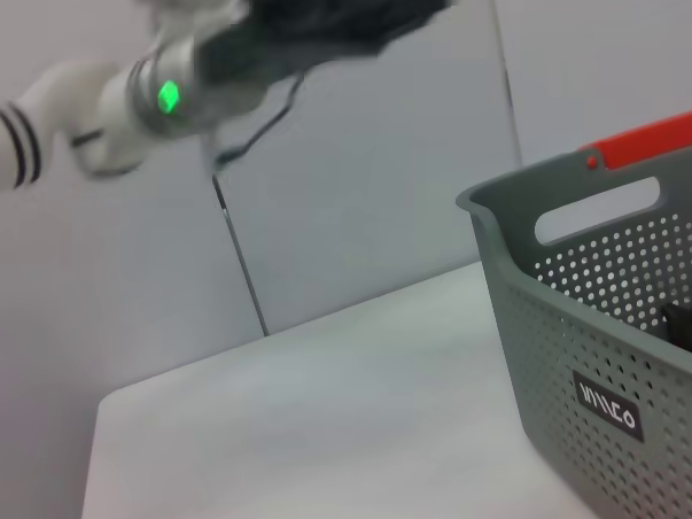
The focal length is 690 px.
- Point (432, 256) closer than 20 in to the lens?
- No.
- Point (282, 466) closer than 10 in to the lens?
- No.
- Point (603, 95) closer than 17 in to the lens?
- No.
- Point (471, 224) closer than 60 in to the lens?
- Yes.
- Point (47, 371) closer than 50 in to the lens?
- Yes.
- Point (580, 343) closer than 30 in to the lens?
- Yes.
